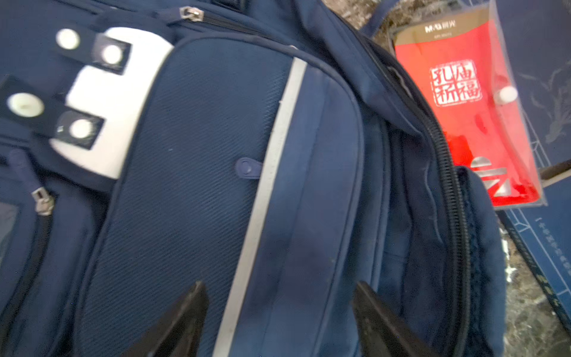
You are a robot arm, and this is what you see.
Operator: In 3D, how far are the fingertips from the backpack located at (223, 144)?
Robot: 86 mm
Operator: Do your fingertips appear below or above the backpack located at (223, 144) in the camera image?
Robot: below
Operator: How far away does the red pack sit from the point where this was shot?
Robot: 179 mm
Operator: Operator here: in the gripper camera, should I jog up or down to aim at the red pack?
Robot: up
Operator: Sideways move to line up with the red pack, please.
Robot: 154 mm to the right
